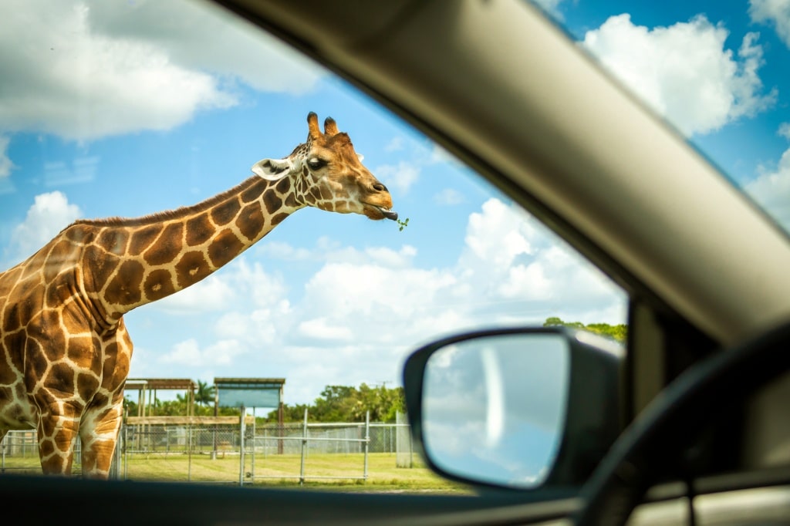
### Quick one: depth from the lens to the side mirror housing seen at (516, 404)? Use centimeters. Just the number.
125.9

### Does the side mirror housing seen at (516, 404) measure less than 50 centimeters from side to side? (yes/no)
Yes

